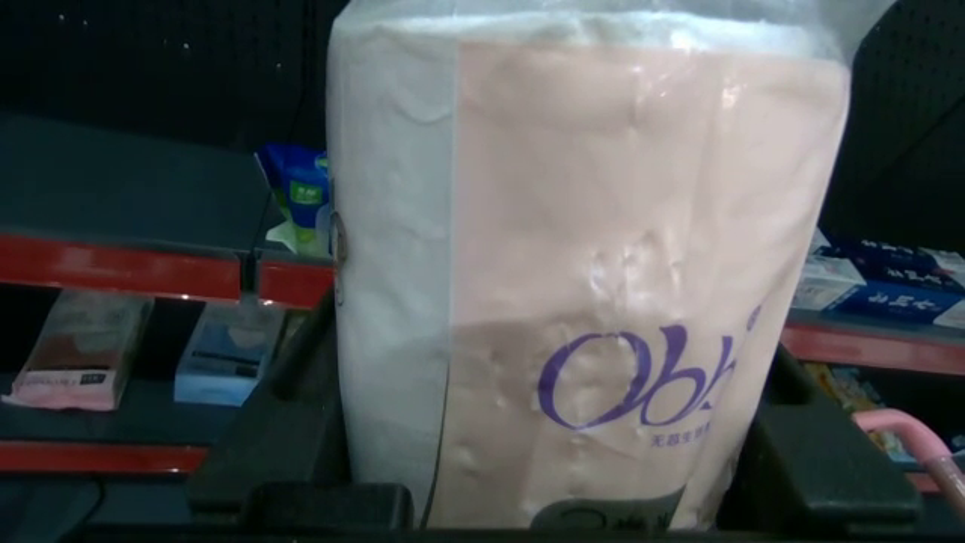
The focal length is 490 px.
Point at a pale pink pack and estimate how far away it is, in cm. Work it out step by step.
Pixel: (71, 377)
Edge pixels: (39, 338), (128, 367)
Apparent span = √((128 − 39)² + (367 − 338)²) = 94 px
True span ≈ 12.5 cm
Depth = focal length × true span / apparent span = 490 × 12.5 / 94 = 65.2 cm
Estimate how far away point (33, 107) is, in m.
0.462
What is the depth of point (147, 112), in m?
0.495
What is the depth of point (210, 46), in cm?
56.3
